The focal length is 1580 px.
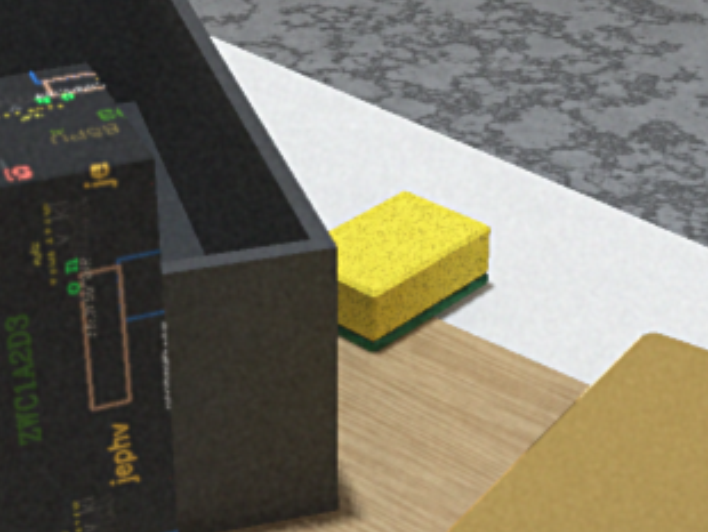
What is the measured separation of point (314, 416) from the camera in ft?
1.980

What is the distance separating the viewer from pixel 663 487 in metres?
0.630

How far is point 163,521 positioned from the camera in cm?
49.3

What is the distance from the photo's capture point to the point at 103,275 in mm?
441

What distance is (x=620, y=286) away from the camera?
2.557 ft

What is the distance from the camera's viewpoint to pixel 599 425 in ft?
2.177

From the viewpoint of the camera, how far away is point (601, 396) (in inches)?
26.83

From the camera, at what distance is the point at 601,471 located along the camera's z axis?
0.638 meters

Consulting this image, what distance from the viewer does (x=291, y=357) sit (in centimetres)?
58.7
